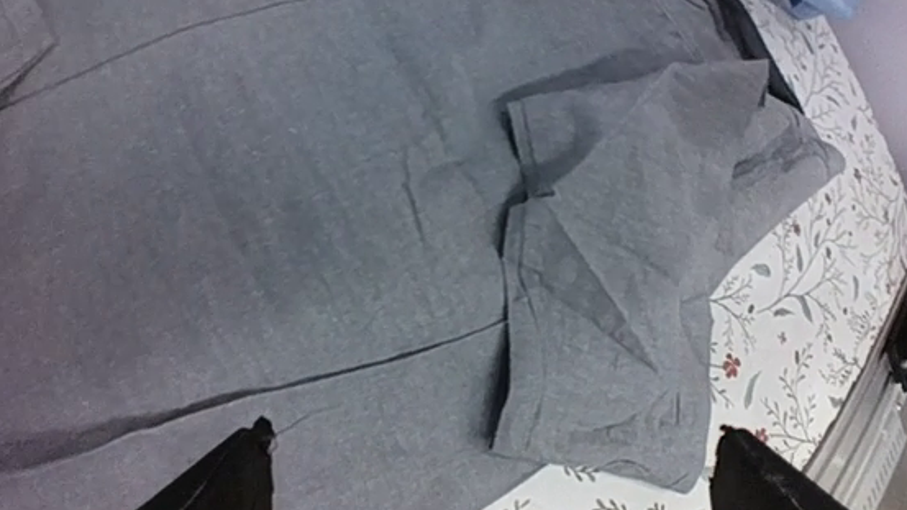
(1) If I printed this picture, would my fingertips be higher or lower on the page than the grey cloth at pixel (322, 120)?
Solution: Lower.
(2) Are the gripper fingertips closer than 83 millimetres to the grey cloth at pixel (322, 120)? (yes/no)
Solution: No.
